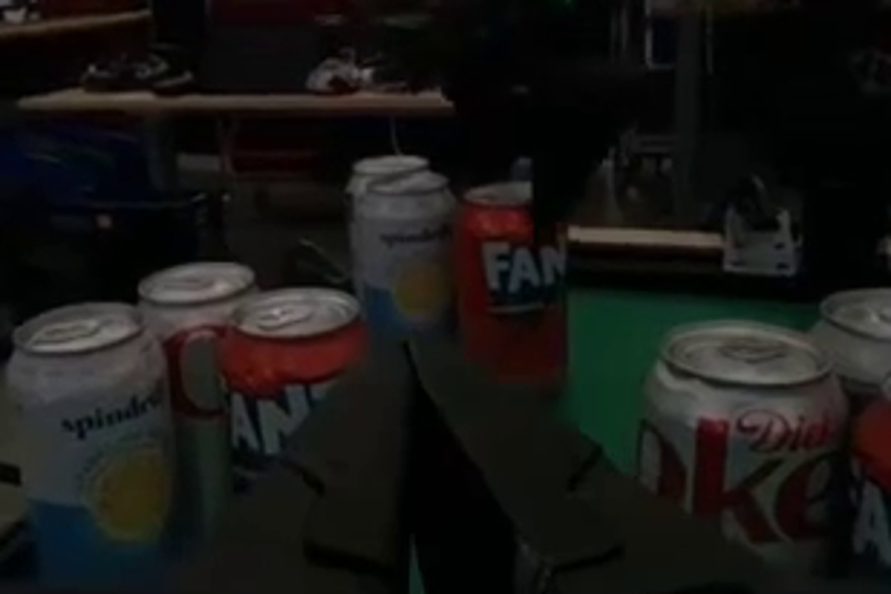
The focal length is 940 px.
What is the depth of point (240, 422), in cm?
37.6
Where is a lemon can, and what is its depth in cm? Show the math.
Location: (87, 382)
Edges: (25, 455), (170, 432)
Span in pixels = √((170 - 25)² + (455 - 432)²) = 147 px
Actual span ≈ 5.7 cm
Depth = focal length × actual span / span in pixels = 940 × 5.7 / 147 = 36.4 cm
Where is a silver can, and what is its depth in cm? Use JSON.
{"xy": [191, 295], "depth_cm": 41.8}
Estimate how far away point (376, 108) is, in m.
2.590
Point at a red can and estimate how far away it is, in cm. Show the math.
Location: (511, 269)
Edges: (460, 288), (563, 284)
Span in pixels = √((563 - 460)² + (288 - 284)²) = 103 px
Actual span ≈ 6.1 cm
Depth = focal length × actual span / span in pixels = 940 × 6.1 / 103 = 55.7 cm
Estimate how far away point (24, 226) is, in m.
2.909
